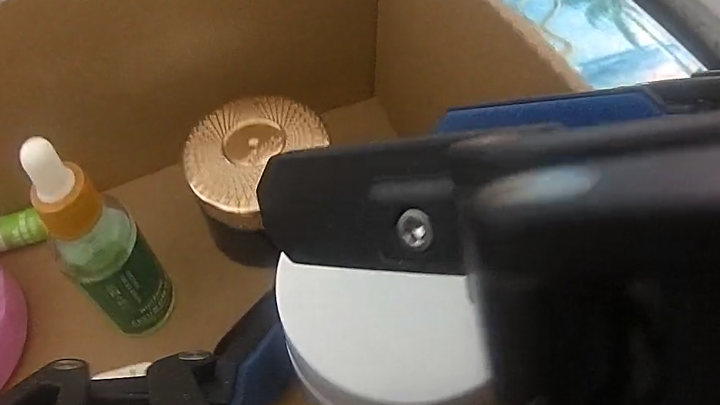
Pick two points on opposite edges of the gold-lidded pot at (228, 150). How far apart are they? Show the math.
True span ≈ 6.0 cm
Opposite edges: (214, 238), (278, 96)
Span in the image = √((278 − 214)² + (238 − 96)²) = 156 px
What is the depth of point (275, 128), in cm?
21.0
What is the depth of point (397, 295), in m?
0.103
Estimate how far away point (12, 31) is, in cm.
16.5
